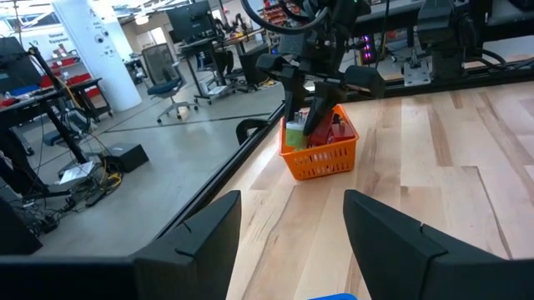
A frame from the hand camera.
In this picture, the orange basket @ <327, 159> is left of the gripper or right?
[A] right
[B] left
A

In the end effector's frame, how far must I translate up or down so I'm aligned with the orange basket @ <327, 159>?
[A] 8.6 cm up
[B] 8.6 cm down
B

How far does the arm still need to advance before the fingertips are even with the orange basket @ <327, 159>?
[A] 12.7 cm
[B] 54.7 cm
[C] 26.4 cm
C

